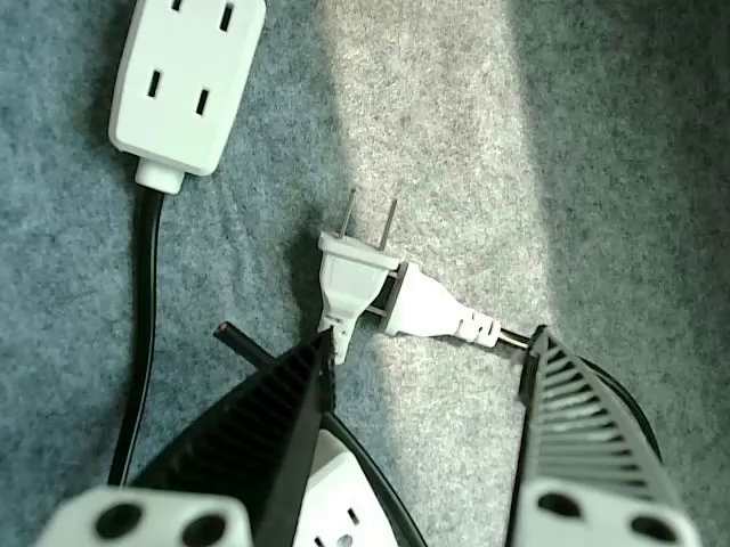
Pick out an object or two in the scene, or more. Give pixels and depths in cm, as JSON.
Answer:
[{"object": "two-prong plug", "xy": [363, 286], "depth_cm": 15.0}]

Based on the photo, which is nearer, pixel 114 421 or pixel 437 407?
pixel 114 421

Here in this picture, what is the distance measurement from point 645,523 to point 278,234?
0.12m

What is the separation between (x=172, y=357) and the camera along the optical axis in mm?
152

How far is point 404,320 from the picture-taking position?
16.1cm

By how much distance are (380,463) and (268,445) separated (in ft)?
0.30

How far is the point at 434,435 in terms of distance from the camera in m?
0.18

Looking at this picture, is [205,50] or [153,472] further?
[205,50]

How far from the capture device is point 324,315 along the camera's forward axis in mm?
155

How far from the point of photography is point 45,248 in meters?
0.14

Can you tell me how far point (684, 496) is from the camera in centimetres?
21.9

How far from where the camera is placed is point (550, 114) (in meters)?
0.19

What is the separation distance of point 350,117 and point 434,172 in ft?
0.11

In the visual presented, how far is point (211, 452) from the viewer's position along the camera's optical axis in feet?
0.29

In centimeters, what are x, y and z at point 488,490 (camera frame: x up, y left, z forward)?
(-8.0, -4.5, 18.8)

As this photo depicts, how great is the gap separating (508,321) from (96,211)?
0.14m

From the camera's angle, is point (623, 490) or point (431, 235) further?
point (431, 235)

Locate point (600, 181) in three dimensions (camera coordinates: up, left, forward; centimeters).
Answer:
(3.4, -8.9, 19.5)
